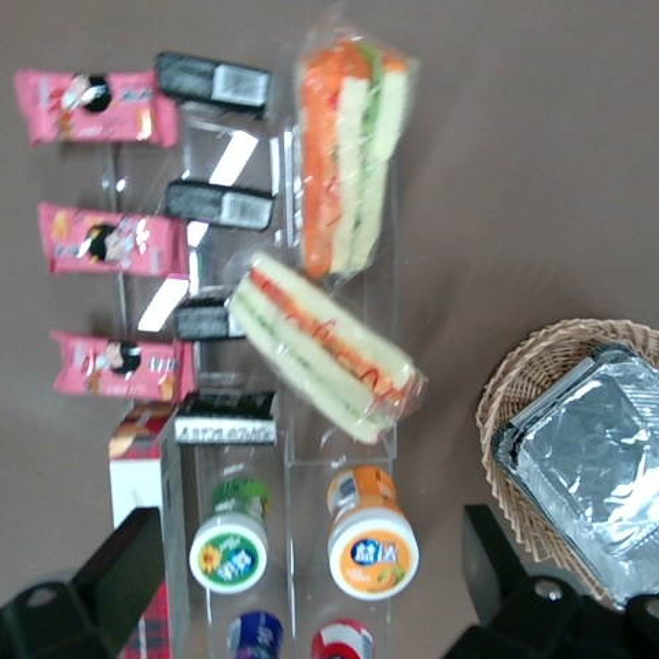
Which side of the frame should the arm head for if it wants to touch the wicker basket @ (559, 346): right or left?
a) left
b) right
b) right
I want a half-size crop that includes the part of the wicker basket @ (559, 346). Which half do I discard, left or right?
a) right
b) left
b) left
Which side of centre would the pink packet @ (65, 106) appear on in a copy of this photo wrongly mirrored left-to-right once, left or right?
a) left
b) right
b) right
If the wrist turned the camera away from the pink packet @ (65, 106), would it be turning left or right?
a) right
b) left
a) right
